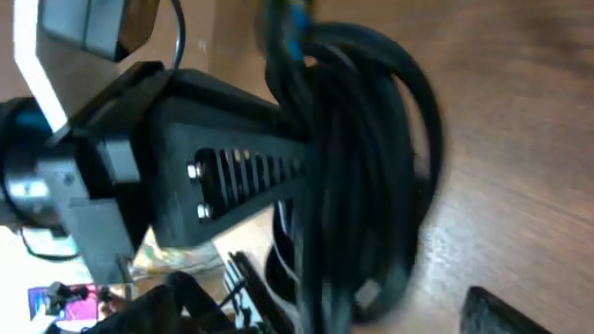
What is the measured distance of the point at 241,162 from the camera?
15.8 centimetres

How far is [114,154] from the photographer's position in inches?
5.08

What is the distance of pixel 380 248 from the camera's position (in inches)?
5.01

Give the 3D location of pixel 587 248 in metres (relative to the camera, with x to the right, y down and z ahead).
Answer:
(0.143, 0.040, 0.175)

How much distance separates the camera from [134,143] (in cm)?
13.1

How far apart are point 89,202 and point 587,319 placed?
0.737ft

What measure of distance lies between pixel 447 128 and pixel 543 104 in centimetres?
6.6

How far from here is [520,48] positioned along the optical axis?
211 millimetres

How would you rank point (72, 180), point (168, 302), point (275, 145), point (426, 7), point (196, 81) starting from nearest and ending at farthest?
point (168, 302)
point (72, 180)
point (275, 145)
point (196, 81)
point (426, 7)

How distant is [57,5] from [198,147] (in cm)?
6.2

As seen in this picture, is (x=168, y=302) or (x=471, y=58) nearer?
(x=168, y=302)

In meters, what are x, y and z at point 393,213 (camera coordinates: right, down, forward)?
(0.032, 0.016, 0.123)

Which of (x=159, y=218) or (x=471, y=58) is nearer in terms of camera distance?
(x=159, y=218)

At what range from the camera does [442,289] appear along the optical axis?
0.830 ft

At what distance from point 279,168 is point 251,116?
2.8 centimetres

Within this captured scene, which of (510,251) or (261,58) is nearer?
(510,251)

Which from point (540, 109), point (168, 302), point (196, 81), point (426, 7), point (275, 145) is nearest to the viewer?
point (168, 302)

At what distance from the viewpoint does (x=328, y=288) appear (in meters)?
0.14

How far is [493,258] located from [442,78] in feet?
0.41

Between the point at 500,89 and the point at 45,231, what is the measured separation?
25.3 cm

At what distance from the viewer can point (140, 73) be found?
0.18 metres

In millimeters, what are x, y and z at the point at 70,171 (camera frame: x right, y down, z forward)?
(-71, 1, 121)

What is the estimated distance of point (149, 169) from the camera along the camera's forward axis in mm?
143
